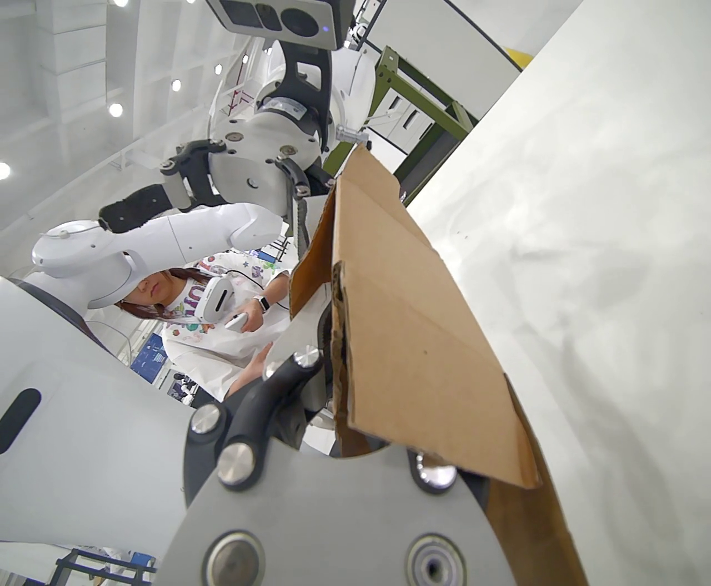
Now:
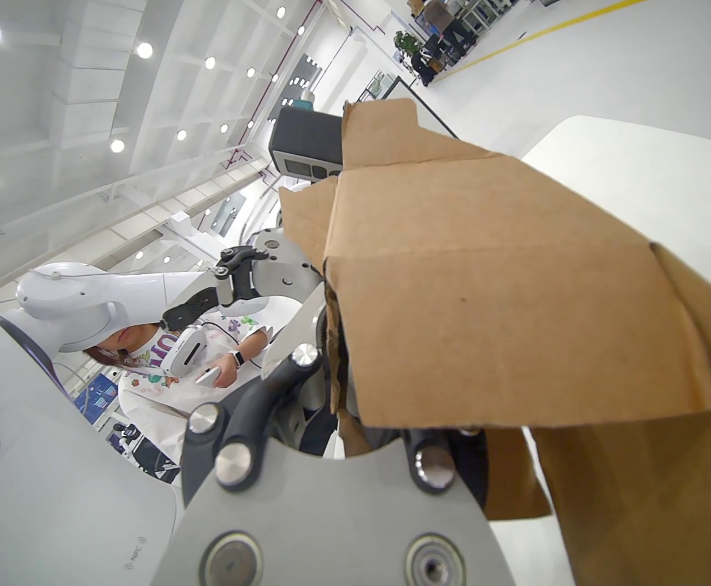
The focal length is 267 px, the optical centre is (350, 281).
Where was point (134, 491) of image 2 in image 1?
[182, 424]
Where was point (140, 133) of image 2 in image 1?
[135, 91]
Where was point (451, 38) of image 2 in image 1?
out of view
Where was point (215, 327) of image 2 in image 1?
[239, 274]
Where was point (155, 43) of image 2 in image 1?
out of view
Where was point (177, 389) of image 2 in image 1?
[214, 334]
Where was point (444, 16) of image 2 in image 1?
out of view
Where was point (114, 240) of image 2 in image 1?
hidden
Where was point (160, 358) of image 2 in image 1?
[193, 308]
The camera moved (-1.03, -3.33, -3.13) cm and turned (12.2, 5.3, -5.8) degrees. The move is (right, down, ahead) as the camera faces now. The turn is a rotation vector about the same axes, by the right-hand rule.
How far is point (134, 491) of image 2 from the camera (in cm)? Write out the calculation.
Same point in image 1: (182, 424)
Lens distortion: too large to triangulate
Depth ≈ 35.3 cm
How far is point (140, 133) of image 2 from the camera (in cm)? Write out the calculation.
Same point in image 1: (135, 91)
Lens distortion: too large to triangulate
Depth ≈ 430.7 cm
